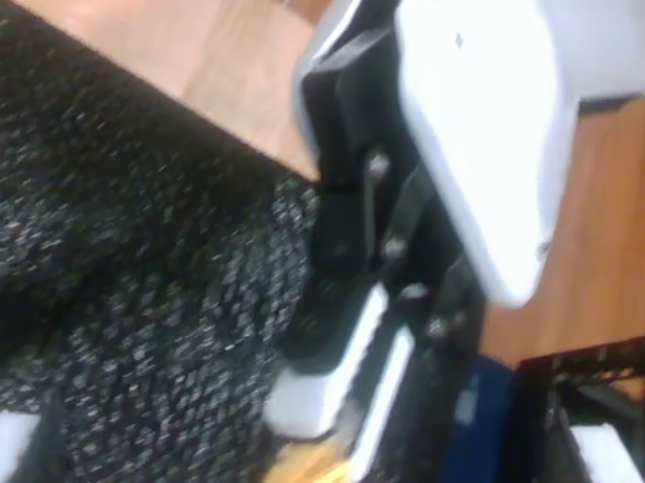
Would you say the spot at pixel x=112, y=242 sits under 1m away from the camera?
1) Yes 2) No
1
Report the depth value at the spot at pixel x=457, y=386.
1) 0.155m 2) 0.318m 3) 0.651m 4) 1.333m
3
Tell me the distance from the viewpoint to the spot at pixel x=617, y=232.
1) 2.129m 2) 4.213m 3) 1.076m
1
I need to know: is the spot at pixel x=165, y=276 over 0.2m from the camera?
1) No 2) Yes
2
